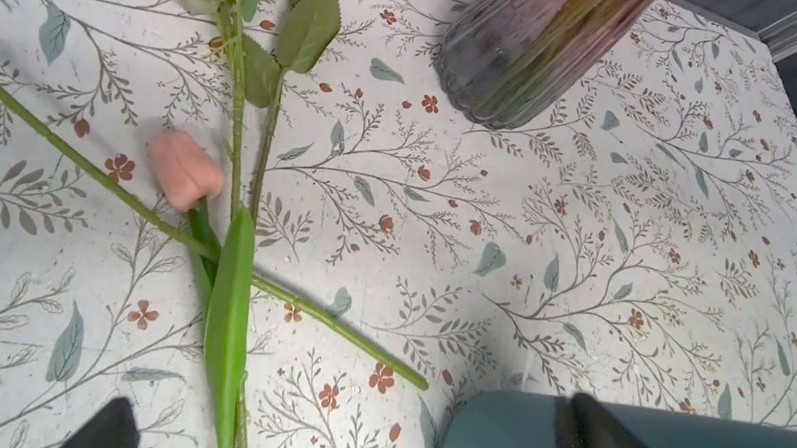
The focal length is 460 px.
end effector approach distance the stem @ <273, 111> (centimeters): 22.6
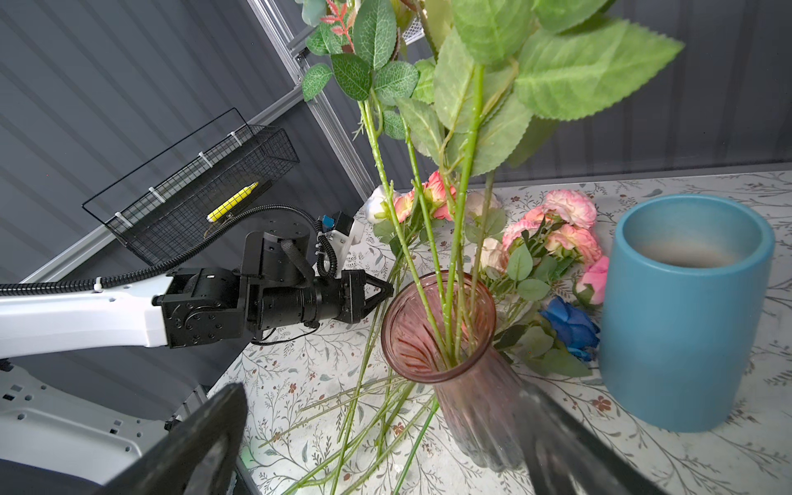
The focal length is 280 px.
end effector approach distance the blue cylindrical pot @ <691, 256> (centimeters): 12.9
